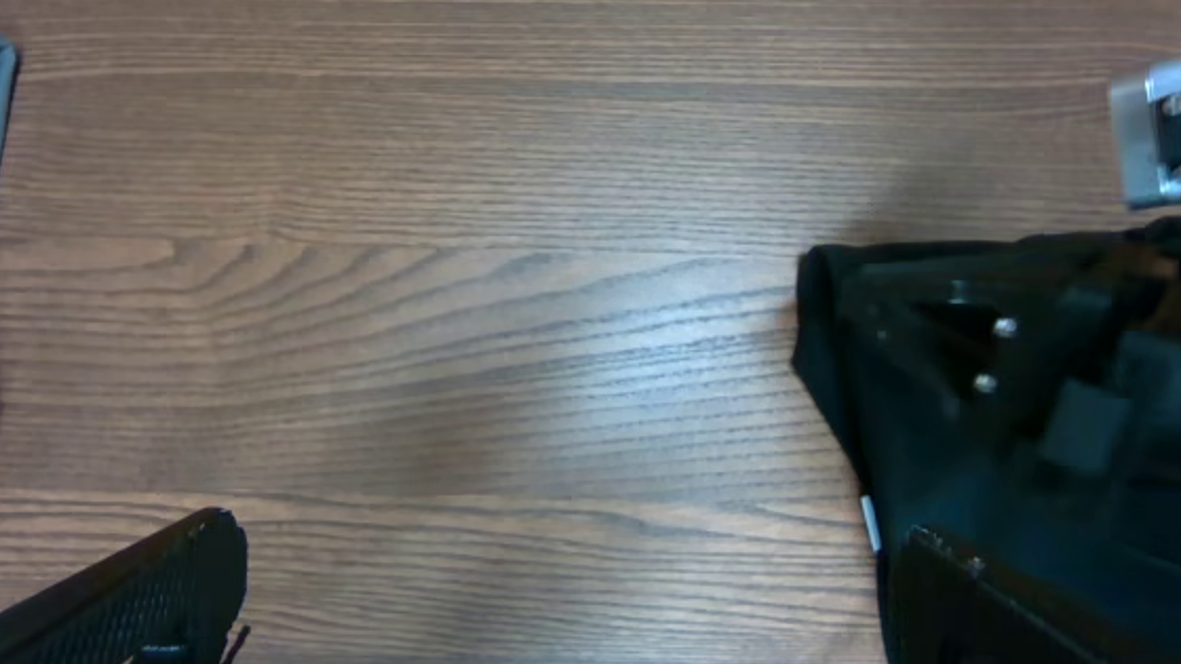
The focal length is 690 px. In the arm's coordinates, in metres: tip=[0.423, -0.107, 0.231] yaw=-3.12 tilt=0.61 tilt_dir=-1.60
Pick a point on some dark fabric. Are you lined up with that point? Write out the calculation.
Dark fabric: at (939, 481)
Where the gripper would land if lowered straight down: (553, 453)
Offset right in the picture ~ 0.182 m
Offset up in the picture ~ -0.012 m
Picture right, in the arm's axes = (cos(yaw), sin(yaw)) = (cos(-3.12), sin(-3.12)) = (-1.000, -0.022)
Picture up, in the arm's axes = (-sin(yaw), cos(yaw)) = (0.022, -1.000)
Move = offset right * picture right + offset up * picture up = 0.182 * (-1.000, -0.022) + (-0.012) * (0.022, -1.000) = (-0.182, 0.008) m
Goal = tip + move = (0.423, -0.107) + (-0.182, 0.008) = (0.241, -0.099) m
Length of the move = sqrt((-0.182)**2 + 0.008**2) = 0.182 m
Lined up (within 0.02 m)? 0.182 >= 0.02, so no
